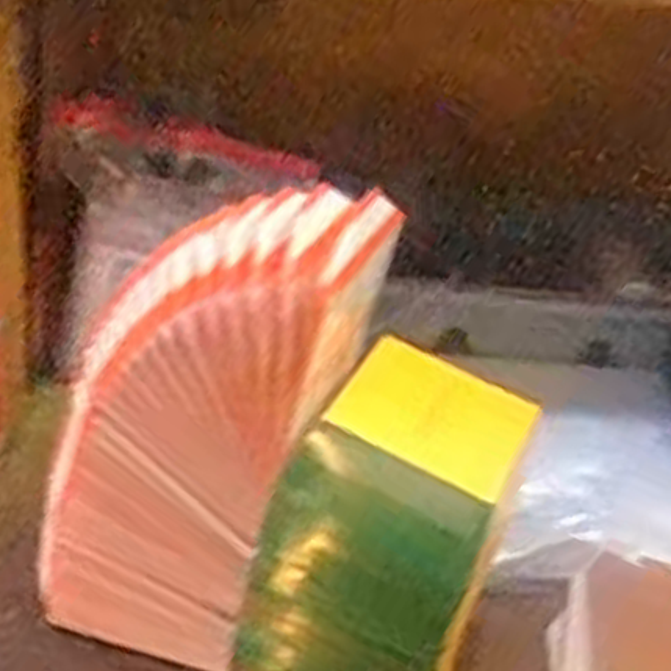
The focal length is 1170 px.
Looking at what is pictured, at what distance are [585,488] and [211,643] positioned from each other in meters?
0.30

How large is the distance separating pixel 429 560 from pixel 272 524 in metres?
0.08

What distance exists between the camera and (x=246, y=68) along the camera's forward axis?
0.78 meters

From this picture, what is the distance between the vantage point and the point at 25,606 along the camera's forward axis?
25.84 inches

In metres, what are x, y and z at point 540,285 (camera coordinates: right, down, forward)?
(0.147, -0.035, 0.876)

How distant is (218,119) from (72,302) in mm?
164

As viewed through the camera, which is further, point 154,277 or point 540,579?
point 540,579

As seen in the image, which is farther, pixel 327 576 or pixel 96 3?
pixel 96 3

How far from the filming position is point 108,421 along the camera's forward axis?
58.1cm

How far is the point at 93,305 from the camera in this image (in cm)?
82.9

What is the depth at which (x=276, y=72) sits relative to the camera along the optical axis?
771mm

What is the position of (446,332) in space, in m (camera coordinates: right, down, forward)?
(0.086, -0.002, 0.934)

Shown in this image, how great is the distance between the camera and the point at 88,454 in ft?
1.95

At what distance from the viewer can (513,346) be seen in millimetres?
931

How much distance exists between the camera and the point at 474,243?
33.54 inches

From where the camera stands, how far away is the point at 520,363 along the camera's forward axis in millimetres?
945

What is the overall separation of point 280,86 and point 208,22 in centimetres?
6.7

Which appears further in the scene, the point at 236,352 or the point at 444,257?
the point at 444,257

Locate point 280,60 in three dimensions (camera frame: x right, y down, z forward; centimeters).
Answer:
(-3.6, -17.5, 76.1)

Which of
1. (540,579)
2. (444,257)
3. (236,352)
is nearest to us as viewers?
(236,352)

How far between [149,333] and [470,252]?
36.9 centimetres

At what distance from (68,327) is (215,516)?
301mm

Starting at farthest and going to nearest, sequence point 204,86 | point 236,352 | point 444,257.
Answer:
1. point 444,257
2. point 204,86
3. point 236,352
